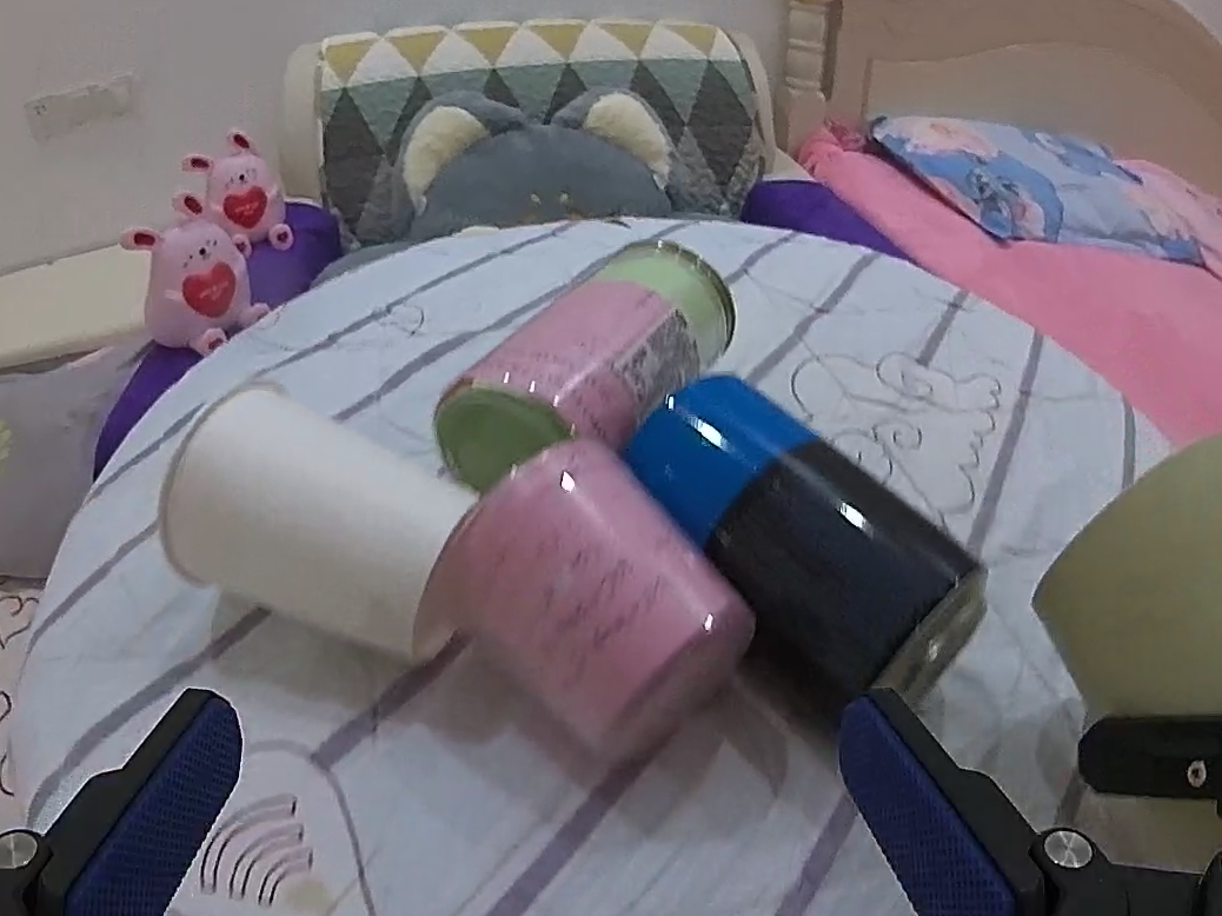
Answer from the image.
is the white paper cup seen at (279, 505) less than 14 cm across
Reply YES or NO.
=> YES.
When the white paper cup is moved to the pink can seen at (566, 569), does it go right or left in the photo?
=> Right.
The blue-capped black can seen at (868, 596) is where the white paper cup has to end up. Which way does it move, left or right?
=> Right.
